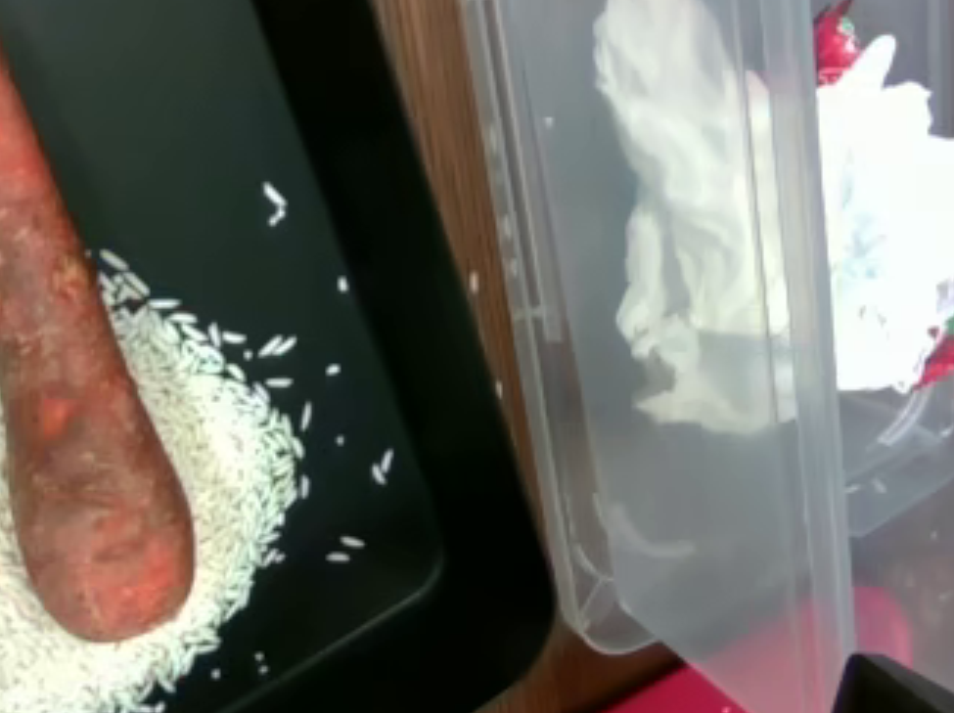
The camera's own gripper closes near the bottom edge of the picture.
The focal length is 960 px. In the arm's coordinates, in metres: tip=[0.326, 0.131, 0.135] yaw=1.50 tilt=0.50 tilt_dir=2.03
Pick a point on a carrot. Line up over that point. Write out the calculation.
Carrot: pixel (101, 509)
Where the gripper would land: (134, 423)
Gap right in the image: about -0.008 m
Gap up in the image: about -0.016 m
Image right, in the arm's axes = (cos(yaw), sin(yaw)) = (cos(1.50), sin(1.50)) = (0.071, 0.997)
Image up, in the arm's axes = (-sin(yaw), cos(yaw)) = (-0.997, 0.071)
Move = gap right * image right + gap up * image up = -0.008 * (0.071, 0.997) + (-0.016) * (-0.997, 0.071) = (0.015, -0.009) m
Goal = tip + move = (0.326, 0.131) + (0.015, -0.009) = (0.341, 0.122) m
Length of the move = sqrt(0.015^2 + (-0.009)^2) = 0.017 m
Lined up before the move (within 0.02 m)? 0.017 < 0.02, so yes
